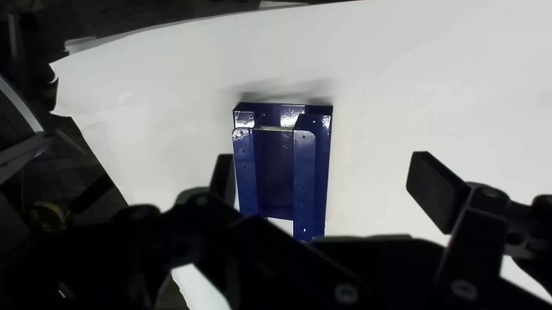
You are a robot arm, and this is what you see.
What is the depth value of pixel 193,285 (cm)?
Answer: 59.5 cm.
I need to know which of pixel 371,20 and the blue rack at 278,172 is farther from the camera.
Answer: The blue rack at 278,172.
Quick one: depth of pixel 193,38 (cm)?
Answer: 40.8 cm.
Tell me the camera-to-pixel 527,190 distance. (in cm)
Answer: 40.5 cm.
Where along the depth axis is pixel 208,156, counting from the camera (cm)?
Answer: 48.3 cm.
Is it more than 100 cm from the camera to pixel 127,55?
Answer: No.
